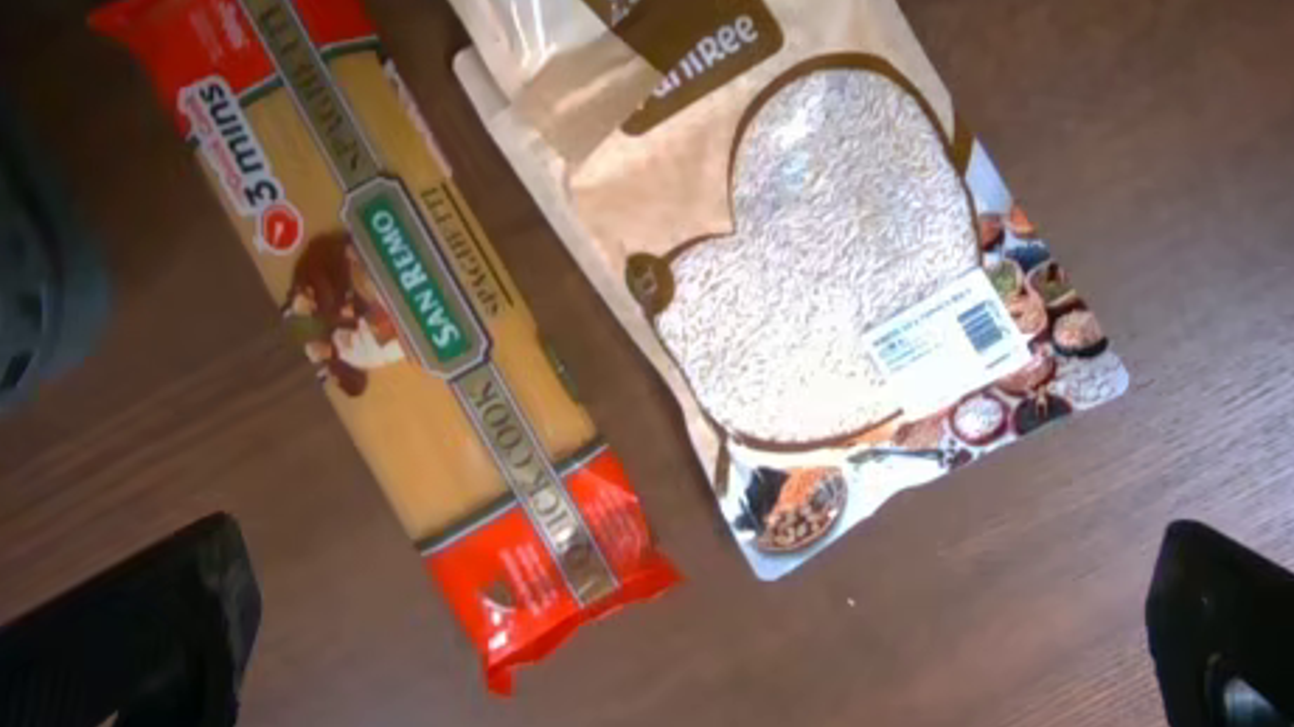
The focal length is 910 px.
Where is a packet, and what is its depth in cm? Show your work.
Position in the image: (242, 23)
Opposite edges: (301, 344), (481, 236)
Span in the image = sqrt((481 - 301)**2 + (344 - 236)**2) = 210 px
Physical span ~ 7.9 cm
Depth = focal length * physical span / span in the image = 910 * 7.9 / 210 = 34.2 cm
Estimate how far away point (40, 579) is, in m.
0.40
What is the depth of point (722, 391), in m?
0.34
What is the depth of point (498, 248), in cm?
36.6
